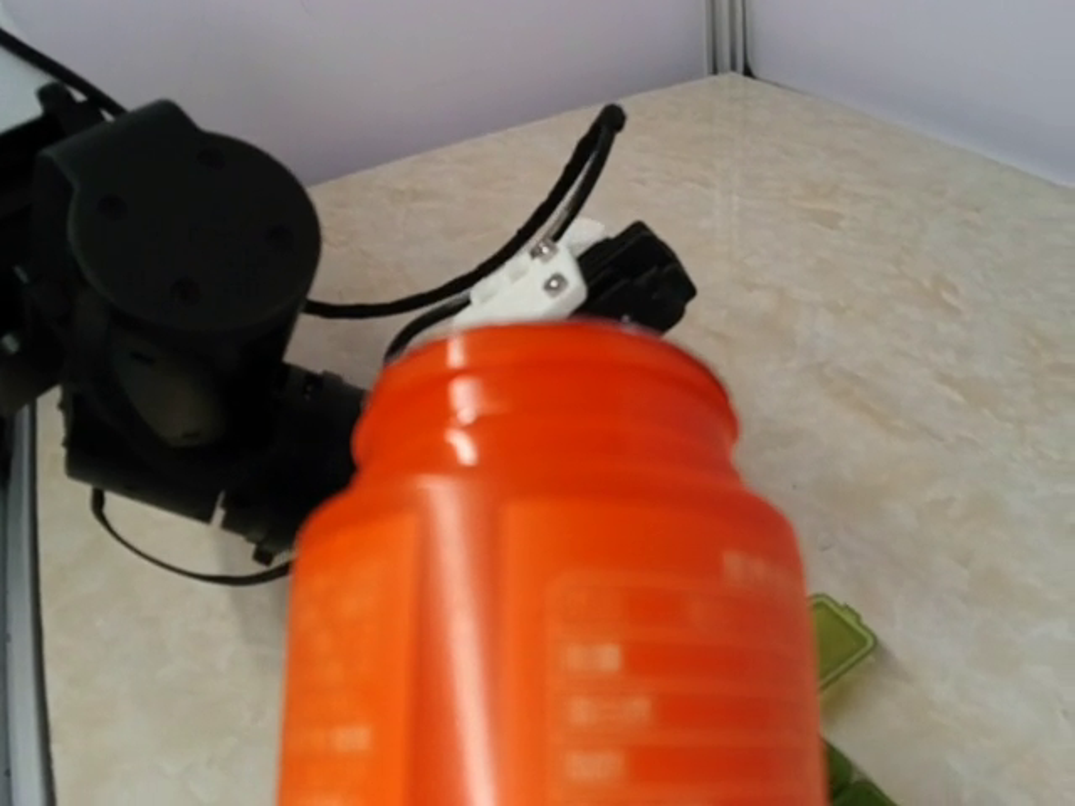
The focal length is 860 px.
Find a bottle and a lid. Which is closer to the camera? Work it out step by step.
Bottle: at (550, 608), depth ~ 6.0 cm
Lid: at (845, 638), depth ~ 27.1 cm
Comparison: 6.0 < 27.1
Closer: bottle
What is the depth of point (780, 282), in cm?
49.2
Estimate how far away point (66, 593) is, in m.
0.35
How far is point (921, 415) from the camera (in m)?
0.38
